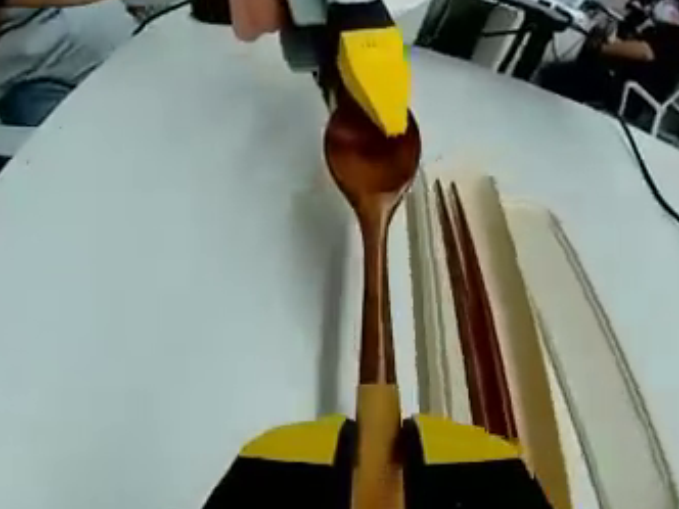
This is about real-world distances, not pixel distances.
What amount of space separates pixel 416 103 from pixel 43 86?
568mm

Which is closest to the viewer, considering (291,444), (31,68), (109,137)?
(291,444)

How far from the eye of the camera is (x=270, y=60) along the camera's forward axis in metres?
0.349

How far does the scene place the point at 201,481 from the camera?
0.432ft

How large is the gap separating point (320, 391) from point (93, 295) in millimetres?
106

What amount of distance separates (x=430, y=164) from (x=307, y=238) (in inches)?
4.65

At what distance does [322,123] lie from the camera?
0.976 ft

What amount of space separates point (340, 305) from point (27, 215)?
0.555ft

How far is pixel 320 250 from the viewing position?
217 mm

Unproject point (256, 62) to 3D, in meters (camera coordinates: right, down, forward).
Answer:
(-0.074, -0.163, 0.340)

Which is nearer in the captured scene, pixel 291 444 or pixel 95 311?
pixel 291 444

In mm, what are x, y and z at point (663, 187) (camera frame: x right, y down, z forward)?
(391, -76, 411)

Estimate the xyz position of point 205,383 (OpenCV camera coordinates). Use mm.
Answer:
(-52, 50, 157)

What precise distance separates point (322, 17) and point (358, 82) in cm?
6.3

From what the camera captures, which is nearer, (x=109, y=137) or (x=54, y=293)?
(x=54, y=293)

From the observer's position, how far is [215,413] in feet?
0.493

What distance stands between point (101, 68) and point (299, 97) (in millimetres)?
168

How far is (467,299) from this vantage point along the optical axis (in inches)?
8.42

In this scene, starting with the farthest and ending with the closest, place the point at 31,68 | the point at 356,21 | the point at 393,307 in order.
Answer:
1. the point at 31,68
2. the point at 393,307
3. the point at 356,21

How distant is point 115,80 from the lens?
0.906 ft

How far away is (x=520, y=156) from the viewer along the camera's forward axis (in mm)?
343

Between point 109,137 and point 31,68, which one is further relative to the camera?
point 31,68

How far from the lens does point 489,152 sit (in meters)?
0.333
